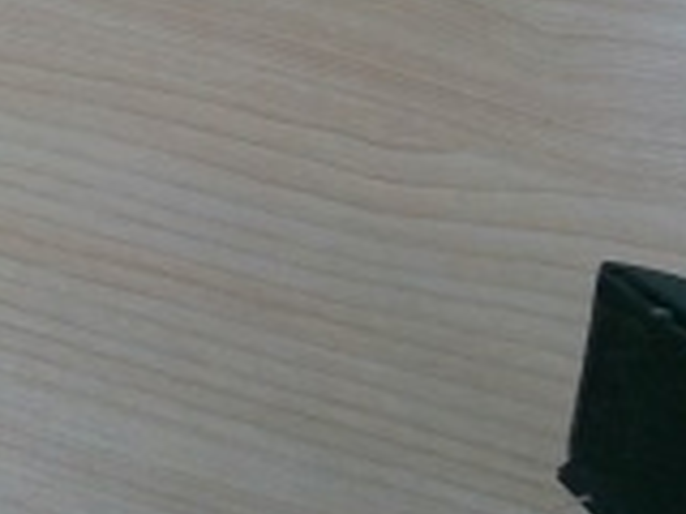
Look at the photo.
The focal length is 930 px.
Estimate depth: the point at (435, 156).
20.0 cm
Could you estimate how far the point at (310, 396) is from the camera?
15.9 cm
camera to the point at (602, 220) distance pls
19.4 cm
